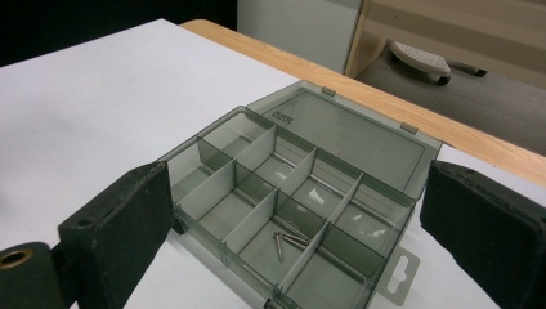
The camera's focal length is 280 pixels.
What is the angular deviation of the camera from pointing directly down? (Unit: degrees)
44 degrees
